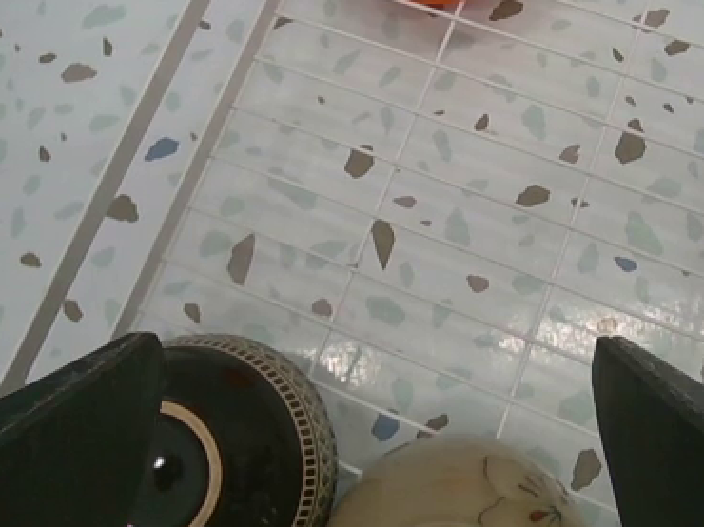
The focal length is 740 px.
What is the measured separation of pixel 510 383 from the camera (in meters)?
0.353

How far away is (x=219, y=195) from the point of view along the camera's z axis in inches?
15.73

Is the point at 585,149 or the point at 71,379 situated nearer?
the point at 71,379

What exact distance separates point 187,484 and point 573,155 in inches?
9.43

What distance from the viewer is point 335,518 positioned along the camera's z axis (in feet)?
0.918

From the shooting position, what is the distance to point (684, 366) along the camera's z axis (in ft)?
1.116

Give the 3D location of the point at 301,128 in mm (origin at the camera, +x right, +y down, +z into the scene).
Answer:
(-26, -72, 397)

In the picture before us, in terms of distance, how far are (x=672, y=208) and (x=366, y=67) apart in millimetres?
177

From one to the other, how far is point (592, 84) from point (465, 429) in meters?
0.188

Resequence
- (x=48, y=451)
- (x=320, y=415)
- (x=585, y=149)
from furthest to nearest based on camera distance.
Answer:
(x=585, y=149) → (x=320, y=415) → (x=48, y=451)

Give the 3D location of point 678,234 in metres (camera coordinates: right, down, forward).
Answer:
(0.161, -0.014, 0.352)

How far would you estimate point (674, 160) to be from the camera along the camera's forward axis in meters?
0.360

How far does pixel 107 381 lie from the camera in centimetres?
12.6

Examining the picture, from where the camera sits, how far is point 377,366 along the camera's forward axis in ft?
1.201

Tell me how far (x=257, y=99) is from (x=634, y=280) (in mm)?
220

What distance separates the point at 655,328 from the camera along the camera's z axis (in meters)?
0.346

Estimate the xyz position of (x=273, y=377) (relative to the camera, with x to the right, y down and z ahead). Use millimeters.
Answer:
(-30, 44, 296)

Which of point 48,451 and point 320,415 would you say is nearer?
point 48,451

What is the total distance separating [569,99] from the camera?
376 mm

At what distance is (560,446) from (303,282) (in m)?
0.148

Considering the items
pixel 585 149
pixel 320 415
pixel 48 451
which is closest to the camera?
pixel 48 451

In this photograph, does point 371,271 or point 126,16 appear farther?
point 126,16

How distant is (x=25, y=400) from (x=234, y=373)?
180 millimetres
